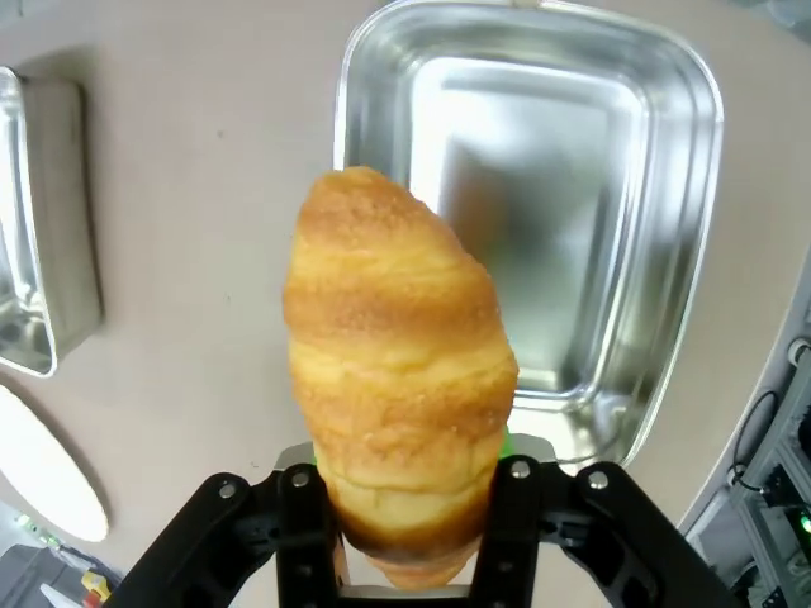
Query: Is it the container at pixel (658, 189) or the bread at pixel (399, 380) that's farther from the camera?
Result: container
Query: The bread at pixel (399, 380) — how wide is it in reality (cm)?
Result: 4.8
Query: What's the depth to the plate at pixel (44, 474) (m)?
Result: 0.350
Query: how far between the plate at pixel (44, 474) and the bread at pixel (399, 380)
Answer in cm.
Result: 48.4
